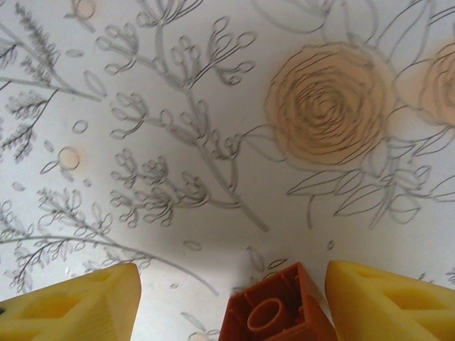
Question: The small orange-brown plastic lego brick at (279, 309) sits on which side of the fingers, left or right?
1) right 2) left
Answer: 1)

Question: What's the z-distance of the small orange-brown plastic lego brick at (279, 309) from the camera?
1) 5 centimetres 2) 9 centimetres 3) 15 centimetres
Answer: 2)

